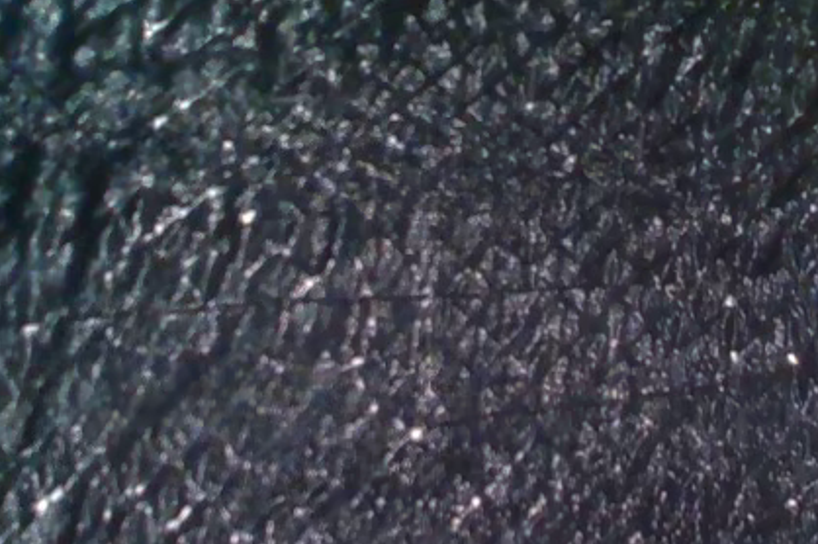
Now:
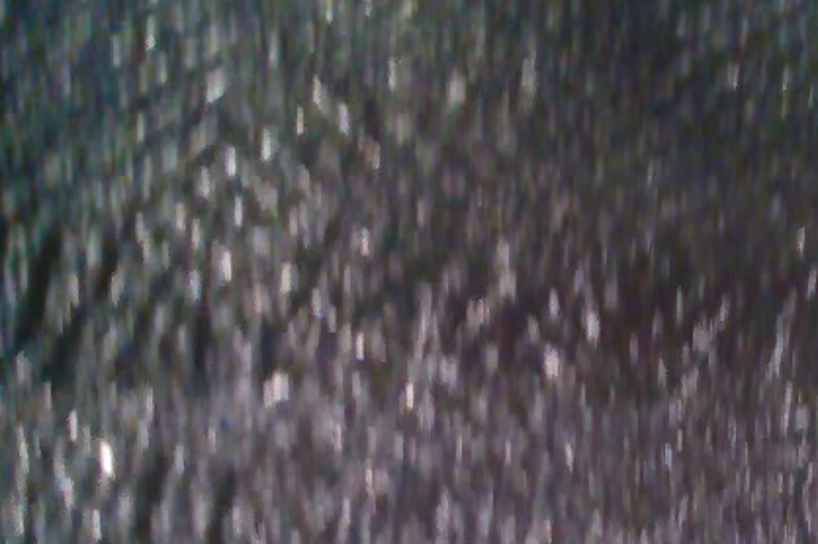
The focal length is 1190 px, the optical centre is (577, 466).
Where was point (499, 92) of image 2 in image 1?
out of view
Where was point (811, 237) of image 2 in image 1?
out of view
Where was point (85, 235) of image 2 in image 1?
out of view
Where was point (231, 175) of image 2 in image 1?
out of view
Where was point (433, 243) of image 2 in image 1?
out of view
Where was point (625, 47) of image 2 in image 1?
out of view
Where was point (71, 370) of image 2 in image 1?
out of view
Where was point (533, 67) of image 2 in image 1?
out of view
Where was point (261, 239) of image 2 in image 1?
out of view
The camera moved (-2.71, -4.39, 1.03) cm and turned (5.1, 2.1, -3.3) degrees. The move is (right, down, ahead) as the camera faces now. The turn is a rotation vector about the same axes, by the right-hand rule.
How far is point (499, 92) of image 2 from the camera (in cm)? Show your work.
Same point in image 1: out of view, so can't triangulate
Estimated depth ~ 26.7 cm
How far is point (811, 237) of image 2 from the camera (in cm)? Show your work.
Same point in image 1: out of view, so can't triangulate
Estimated depth ~ 28.5 cm
